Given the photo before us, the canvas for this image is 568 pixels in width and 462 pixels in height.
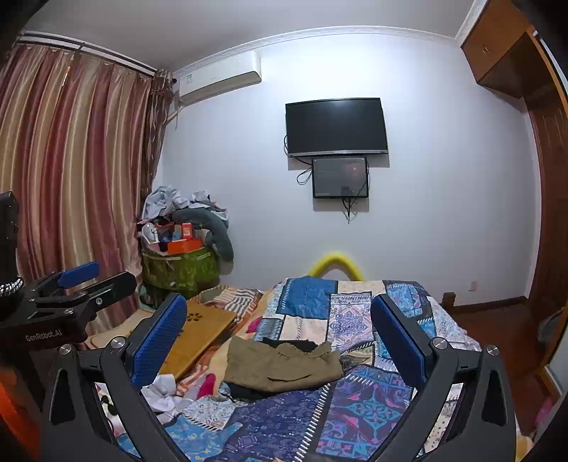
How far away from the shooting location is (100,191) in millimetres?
1268

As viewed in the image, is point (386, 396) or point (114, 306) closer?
point (386, 396)

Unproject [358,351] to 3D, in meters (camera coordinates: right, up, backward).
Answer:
(0.221, -0.318, -0.518)

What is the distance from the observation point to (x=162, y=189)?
184.0 centimetres

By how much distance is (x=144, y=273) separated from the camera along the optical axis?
1.62m

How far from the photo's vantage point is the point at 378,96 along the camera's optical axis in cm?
129.4

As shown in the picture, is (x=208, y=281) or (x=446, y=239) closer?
(x=446, y=239)

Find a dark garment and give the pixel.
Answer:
(305, 346)

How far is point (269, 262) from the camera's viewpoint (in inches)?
70.07

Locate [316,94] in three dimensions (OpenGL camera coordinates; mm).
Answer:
(302, 1101, -1441)

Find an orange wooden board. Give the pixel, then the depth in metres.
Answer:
[199, 334], 0.728 metres

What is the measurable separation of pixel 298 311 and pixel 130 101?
2253 millimetres

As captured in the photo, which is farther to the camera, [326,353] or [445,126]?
[445,126]

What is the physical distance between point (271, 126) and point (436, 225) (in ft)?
4.90

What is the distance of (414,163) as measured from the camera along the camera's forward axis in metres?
1.31

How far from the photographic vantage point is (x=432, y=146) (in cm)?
123.5

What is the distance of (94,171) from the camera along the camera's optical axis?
1202mm

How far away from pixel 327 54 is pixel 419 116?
90.7cm

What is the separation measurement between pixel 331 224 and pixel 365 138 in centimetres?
68.0
